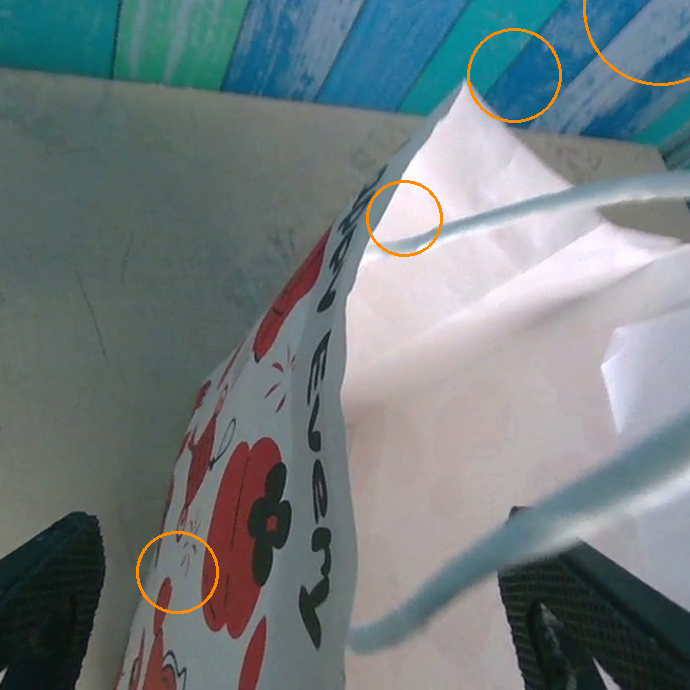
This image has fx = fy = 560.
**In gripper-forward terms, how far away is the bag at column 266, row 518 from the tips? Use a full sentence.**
The gripper's remaining advance to be level with the bag at column 266, row 518 is 4.2 centimeters.

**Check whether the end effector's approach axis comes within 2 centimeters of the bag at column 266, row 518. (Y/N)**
N.

